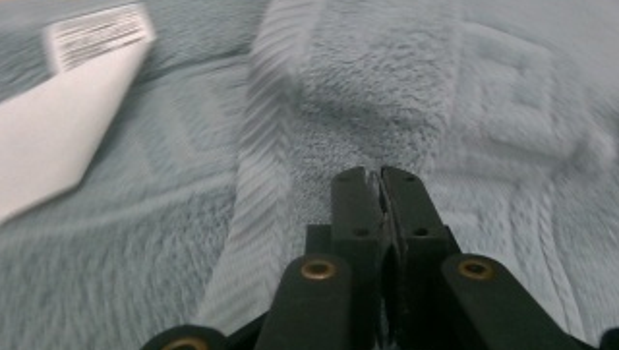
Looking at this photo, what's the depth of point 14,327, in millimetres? 92 millimetres
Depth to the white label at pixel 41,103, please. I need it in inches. 4.9 inches
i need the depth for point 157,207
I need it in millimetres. 112 millimetres
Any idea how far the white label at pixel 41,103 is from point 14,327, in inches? 2.5 inches
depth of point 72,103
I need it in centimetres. 12.7 centimetres
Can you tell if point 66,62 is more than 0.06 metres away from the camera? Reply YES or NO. YES
